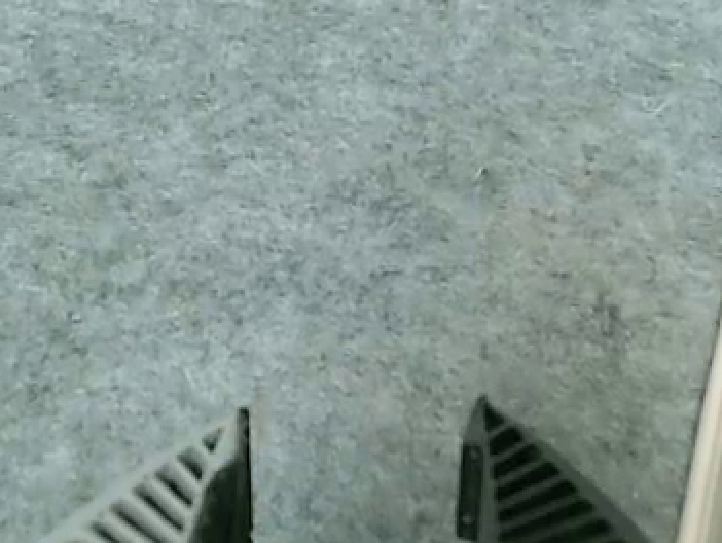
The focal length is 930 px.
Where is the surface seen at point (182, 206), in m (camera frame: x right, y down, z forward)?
(-0.038, -0.014, 0.198)

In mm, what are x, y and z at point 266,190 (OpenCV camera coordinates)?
(-21, -18, 204)

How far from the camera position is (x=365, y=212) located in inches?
8.11

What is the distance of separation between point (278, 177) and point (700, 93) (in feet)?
0.368

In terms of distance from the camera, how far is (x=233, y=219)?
0.653ft

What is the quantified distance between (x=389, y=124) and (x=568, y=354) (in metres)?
0.066

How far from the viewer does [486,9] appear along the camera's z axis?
24.2cm

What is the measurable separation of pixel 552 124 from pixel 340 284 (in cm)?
7.0

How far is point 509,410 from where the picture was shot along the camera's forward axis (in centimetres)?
19.1

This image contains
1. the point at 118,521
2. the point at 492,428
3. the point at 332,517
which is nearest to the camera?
the point at 118,521

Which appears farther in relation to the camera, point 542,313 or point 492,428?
point 542,313

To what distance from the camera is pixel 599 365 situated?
20.0cm

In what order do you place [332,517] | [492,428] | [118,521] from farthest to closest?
[332,517]
[492,428]
[118,521]

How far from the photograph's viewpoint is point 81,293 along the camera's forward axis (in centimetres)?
18.5

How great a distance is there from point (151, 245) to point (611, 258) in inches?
4.01

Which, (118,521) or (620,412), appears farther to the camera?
(620,412)

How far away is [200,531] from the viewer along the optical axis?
0.099 metres

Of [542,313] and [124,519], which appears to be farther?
[542,313]

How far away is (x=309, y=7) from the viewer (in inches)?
9.10

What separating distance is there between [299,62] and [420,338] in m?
0.074

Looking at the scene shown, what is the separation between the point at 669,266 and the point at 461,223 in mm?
48

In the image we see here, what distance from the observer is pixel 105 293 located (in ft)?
0.609

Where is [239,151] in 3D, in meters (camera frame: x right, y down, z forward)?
(-0.027, -0.027, 0.207)
